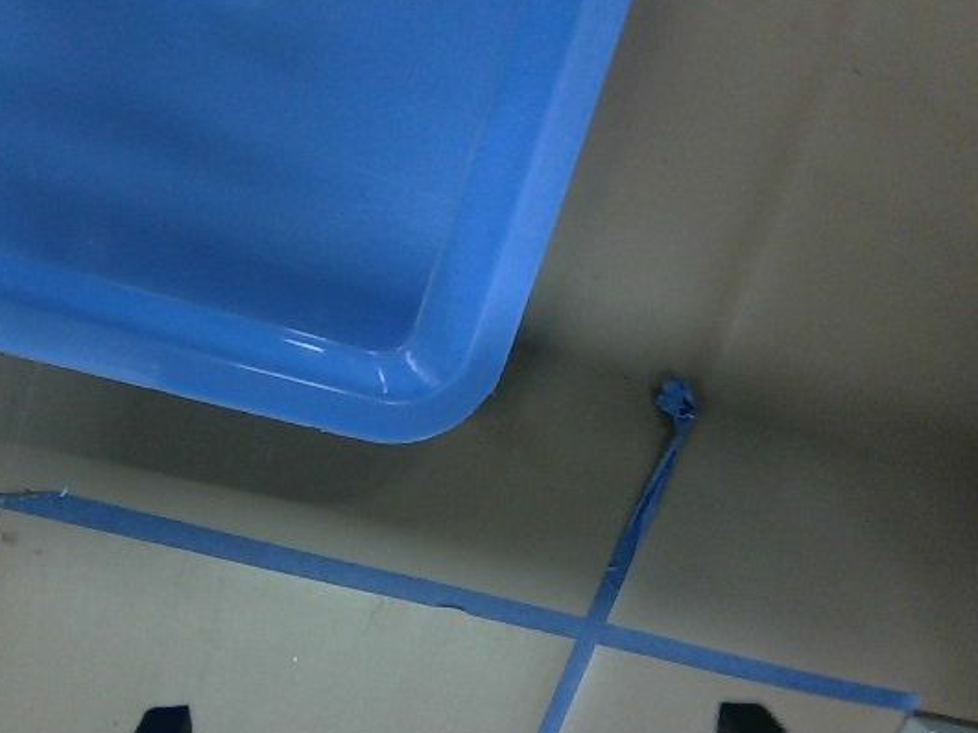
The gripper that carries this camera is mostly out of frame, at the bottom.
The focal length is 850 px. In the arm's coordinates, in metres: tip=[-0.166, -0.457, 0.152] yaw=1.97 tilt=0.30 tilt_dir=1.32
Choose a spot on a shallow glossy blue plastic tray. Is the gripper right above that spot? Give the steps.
Shallow glossy blue plastic tray: at (179, 178)
Spot straight below the gripper: (324, 450)
Gap right in the picture ≈ -0.044 m
Gap up in the picture ≈ 0.094 m
Picture right, in the arm's axes = (cos(yaw), sin(yaw)) = (cos(1.97), sin(1.97)) = (-0.389, 0.921)
Picture up, in the arm's axes = (-sin(yaw), cos(yaw)) = (-0.921, -0.389)
Move = gap right · picture right + gap up · picture up = -0.044 · (-0.389, 0.921) + 0.094 · (-0.921, -0.389) = (-0.069, -0.077) m
Goal = tip + move = (-0.166, -0.457) + (-0.069, -0.077) = (-0.235, -0.534) m
Length of the move = √((-0.069)² + (-0.077)²) = 0.103 m
Lined up (within 0.02 m)? 0.103 ≥ 0.02, so no
